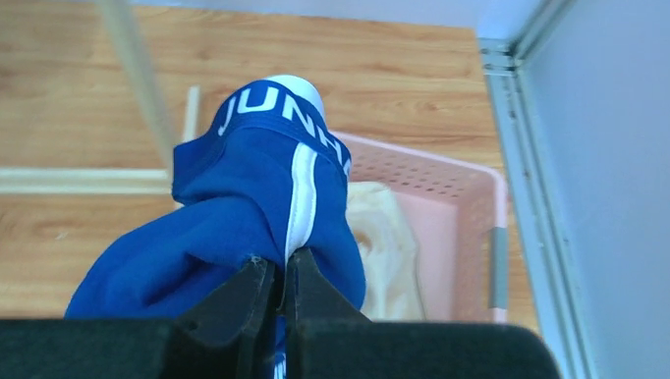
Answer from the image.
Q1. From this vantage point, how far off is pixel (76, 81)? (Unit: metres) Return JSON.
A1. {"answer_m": 0.515}

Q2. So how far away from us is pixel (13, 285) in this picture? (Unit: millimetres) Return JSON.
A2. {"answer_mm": 404}

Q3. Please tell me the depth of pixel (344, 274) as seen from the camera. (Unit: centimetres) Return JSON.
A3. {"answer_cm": 14.5}

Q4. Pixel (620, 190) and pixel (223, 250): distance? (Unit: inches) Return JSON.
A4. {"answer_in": 20.4}

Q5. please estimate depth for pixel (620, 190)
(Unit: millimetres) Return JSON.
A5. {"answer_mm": 498}

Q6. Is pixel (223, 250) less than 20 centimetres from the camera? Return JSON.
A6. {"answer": true}

